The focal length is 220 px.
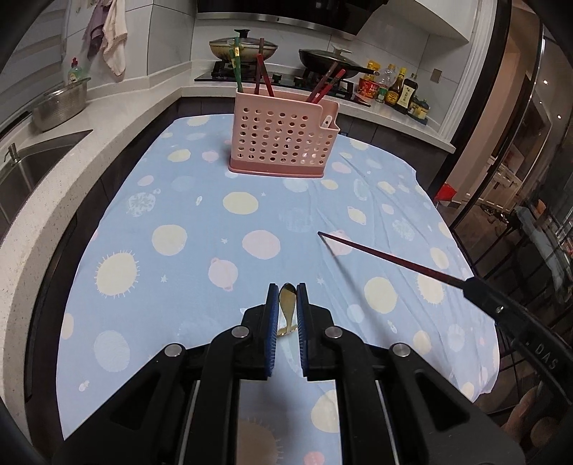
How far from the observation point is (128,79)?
501mm

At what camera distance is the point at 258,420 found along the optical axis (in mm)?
144

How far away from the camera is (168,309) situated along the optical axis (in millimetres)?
198

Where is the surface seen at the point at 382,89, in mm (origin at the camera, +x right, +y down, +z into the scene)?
(564, -838, 1011)

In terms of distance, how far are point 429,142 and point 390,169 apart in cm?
58.1

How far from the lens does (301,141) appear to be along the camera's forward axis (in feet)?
1.16

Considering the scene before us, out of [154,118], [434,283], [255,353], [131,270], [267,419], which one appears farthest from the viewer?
[154,118]

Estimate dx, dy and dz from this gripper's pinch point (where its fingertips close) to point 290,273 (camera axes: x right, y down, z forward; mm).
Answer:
(5, 15, 132)

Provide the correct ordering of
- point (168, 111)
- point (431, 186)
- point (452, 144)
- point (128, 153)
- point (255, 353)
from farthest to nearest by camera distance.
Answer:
1. point (431, 186)
2. point (452, 144)
3. point (168, 111)
4. point (128, 153)
5. point (255, 353)

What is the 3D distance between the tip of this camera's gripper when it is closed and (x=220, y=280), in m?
0.13

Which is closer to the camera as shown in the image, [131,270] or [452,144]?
[131,270]

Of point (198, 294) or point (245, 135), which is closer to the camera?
point (198, 294)

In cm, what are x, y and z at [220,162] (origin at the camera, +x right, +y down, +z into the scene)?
(-12.5, -13.1, 38.8)

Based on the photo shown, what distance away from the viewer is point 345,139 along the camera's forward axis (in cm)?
56.7

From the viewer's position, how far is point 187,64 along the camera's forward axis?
85.4cm

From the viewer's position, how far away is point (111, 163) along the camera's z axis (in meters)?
0.31

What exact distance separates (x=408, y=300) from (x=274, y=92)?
1.300 ft

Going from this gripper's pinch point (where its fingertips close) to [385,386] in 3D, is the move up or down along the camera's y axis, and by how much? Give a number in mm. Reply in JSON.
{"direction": "down", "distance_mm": 20}

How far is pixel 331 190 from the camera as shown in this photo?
39.7cm

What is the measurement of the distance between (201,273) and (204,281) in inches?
0.42

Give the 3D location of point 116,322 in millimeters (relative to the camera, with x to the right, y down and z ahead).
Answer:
(-183, 97, 169)

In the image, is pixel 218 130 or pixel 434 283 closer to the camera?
pixel 434 283

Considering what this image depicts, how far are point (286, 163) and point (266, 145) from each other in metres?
0.05

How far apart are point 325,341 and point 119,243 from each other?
28.5 centimetres

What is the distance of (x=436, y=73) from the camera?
85.6 cm

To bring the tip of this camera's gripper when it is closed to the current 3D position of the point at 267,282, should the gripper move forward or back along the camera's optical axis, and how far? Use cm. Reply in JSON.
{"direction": "forward", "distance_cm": 11.6}

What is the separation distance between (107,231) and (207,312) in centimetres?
19.3
